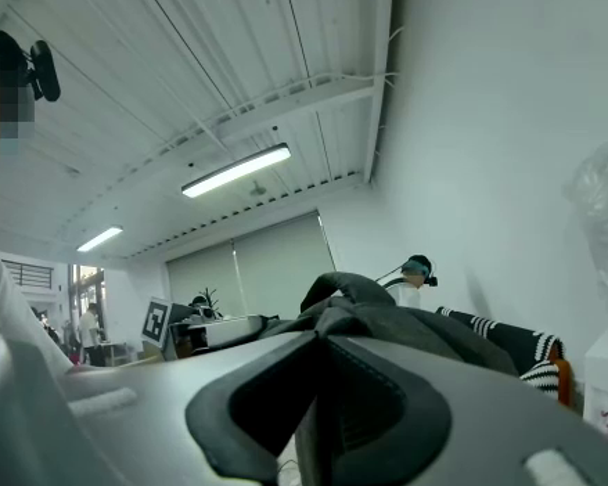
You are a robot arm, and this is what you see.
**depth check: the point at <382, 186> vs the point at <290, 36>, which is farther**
I'd go with the point at <382, 186>.

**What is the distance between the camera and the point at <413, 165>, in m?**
Looks like 1.67 m.

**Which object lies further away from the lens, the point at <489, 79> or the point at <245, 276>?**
The point at <245, 276>, I'd say.

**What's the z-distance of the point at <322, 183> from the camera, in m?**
It's about 3.31 m away.

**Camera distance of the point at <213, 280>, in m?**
Its depth is about 3.71 m.

